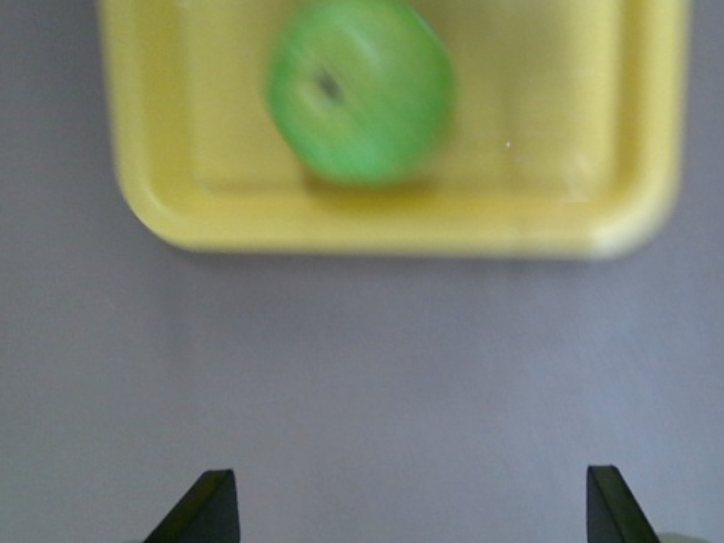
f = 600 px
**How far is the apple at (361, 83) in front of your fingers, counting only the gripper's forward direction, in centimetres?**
7.1 cm or so.

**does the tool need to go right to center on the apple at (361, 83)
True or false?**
false

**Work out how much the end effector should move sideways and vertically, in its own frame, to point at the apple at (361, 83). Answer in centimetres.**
It's 2.2 cm left and 11.9 cm up in the gripper's frame.

